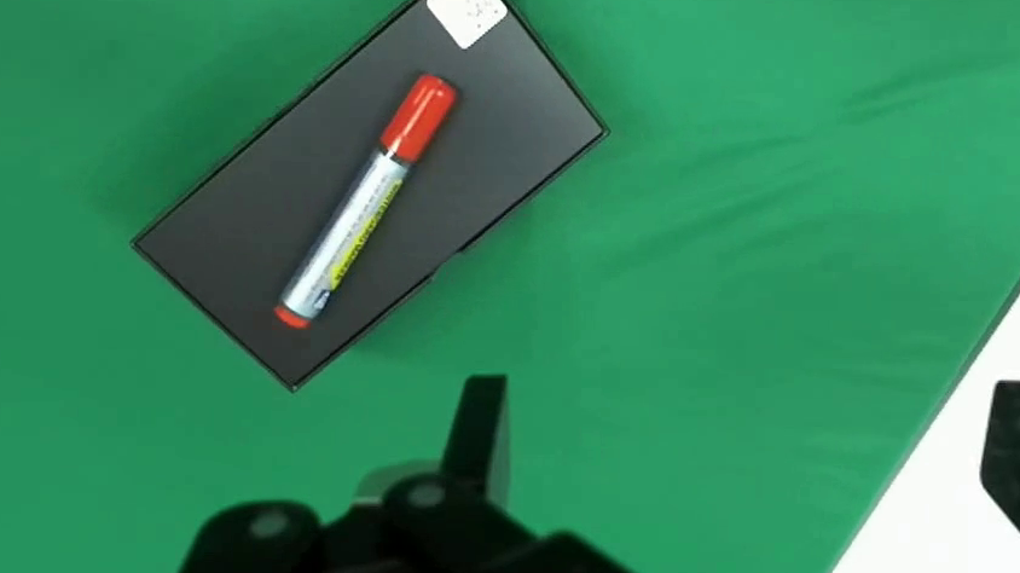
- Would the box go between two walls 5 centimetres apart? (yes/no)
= no
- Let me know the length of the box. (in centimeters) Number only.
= 19.9
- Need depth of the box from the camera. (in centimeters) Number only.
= 40.4
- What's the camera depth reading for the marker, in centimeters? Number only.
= 38.2
